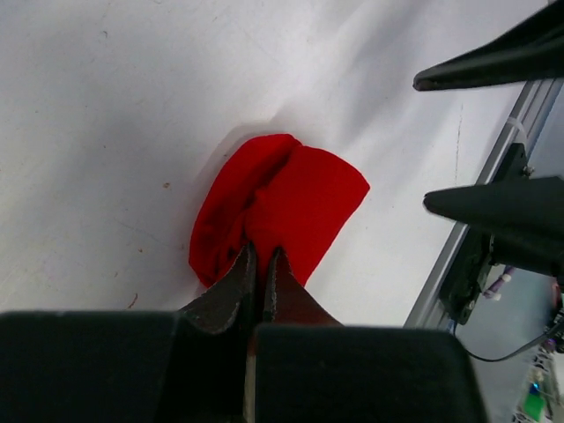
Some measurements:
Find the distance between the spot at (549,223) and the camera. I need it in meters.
0.128
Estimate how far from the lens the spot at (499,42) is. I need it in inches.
5.1
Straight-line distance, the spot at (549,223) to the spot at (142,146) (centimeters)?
15.5
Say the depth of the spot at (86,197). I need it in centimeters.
12.0
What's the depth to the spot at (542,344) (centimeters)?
64.4
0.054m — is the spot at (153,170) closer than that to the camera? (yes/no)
no
